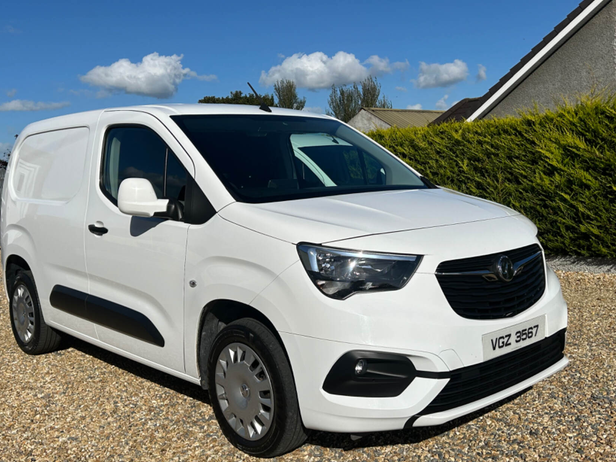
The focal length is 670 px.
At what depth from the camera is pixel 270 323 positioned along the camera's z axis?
345cm

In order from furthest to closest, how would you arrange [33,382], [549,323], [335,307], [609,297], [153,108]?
[609,297] → [33,382] → [153,108] → [549,323] → [335,307]

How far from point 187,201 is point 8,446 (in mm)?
1864

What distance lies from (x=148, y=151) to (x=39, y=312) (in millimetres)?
2111

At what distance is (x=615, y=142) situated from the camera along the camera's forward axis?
28.1 feet

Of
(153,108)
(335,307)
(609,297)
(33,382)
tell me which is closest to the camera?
(335,307)

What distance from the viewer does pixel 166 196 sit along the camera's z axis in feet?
13.6

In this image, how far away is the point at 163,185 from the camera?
4188mm

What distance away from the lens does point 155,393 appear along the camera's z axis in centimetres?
482

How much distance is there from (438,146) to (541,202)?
6.75ft

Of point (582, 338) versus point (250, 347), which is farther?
point (582, 338)

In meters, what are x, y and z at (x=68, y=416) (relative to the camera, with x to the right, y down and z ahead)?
(-1.61, 1.25, 4.51)

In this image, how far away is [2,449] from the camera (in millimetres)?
4044

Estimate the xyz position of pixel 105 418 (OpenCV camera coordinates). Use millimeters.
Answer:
(-1335, 1237, 4426)

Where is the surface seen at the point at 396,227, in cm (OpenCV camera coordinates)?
(44, -2, 336)

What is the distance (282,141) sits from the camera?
450 centimetres

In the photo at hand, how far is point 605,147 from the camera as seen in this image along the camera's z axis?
8657 mm

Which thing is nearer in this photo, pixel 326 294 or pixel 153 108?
pixel 326 294

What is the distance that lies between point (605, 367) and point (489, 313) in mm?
2183

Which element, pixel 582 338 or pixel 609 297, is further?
pixel 609 297

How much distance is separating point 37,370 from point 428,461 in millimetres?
3470

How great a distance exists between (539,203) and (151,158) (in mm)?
6716

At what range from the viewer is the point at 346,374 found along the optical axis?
10.4 feet
